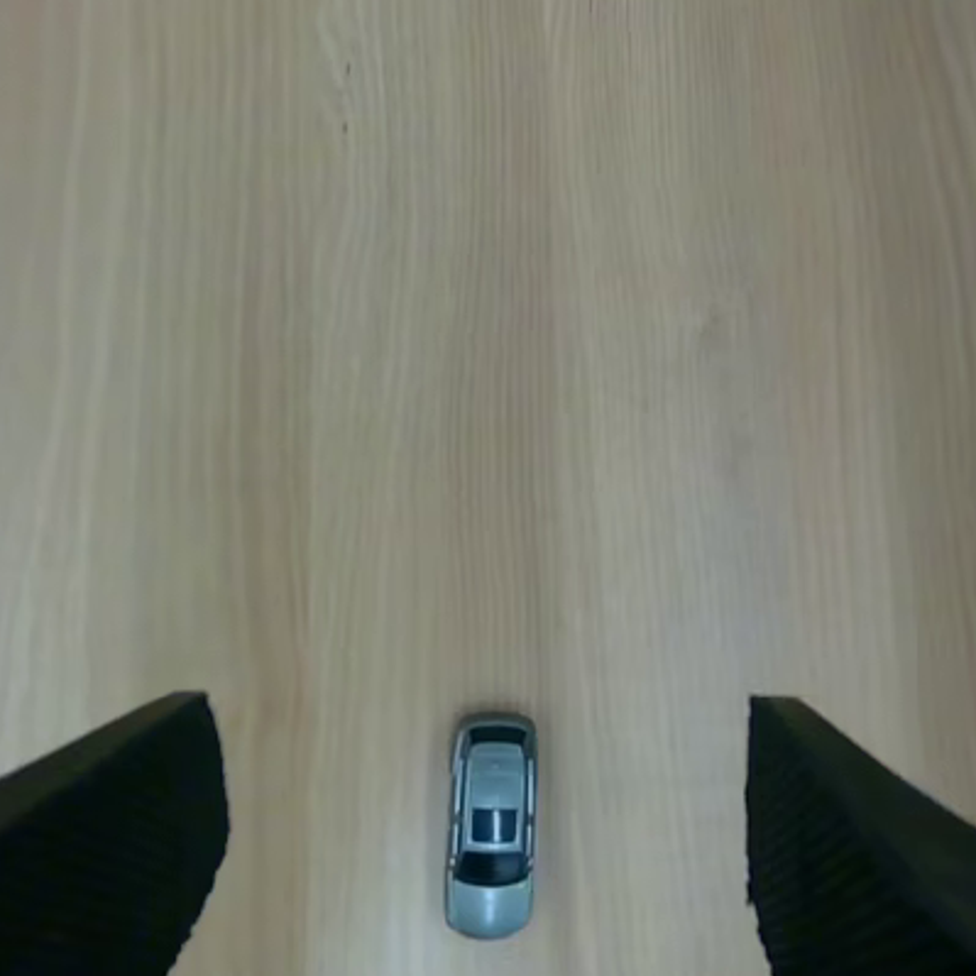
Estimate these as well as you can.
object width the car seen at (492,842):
2.5 cm
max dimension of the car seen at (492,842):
6.7 cm
